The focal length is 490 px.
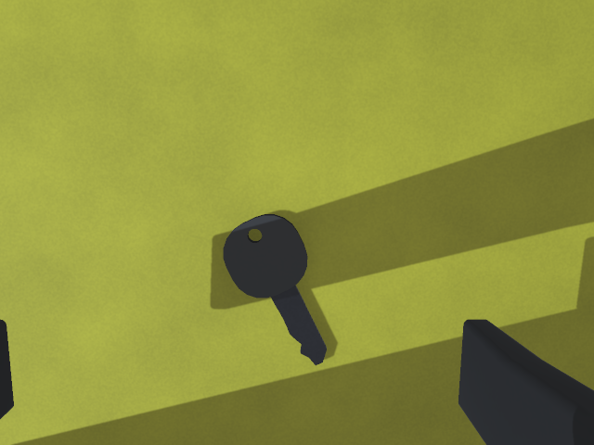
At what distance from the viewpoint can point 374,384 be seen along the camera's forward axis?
0.473 ft

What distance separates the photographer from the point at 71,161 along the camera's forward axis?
13.4cm

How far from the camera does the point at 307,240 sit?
0.454 feet

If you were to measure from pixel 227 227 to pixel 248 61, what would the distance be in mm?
46

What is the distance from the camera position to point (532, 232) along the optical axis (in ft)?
0.457

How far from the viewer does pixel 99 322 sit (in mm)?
140

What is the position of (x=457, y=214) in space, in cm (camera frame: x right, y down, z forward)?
(4.5, -0.2, 13.8)

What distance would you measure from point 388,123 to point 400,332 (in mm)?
60

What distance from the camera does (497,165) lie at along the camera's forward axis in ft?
0.448

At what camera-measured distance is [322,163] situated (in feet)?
0.445

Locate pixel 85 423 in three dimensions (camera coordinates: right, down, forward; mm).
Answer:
(-62, 59, 144)

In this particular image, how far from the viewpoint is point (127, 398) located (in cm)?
14.3

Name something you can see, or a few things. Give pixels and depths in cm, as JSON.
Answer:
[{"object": "key", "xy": [275, 274], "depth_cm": 13.6}]

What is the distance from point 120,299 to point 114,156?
4.1 cm

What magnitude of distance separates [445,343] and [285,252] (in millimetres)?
55
